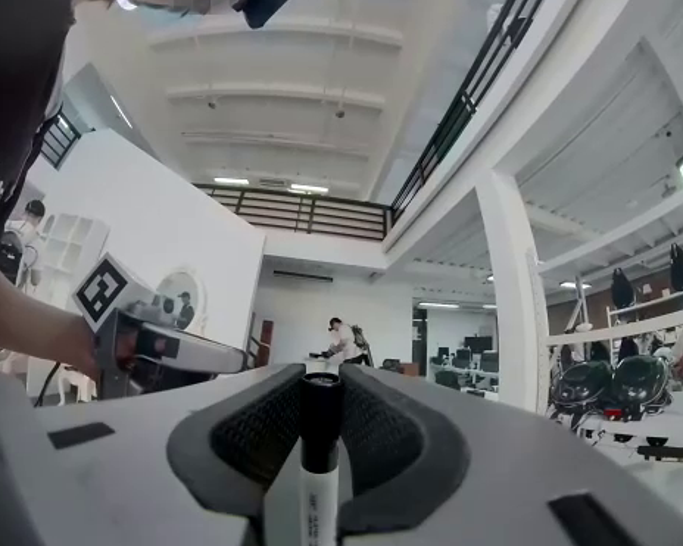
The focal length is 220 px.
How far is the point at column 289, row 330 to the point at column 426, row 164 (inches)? 153.1in
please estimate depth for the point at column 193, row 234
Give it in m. 1.940m
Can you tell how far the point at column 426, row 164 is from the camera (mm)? 2900mm
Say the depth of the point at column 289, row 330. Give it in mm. 4447mm
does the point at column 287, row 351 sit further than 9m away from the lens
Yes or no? No
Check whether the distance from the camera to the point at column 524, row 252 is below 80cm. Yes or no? No
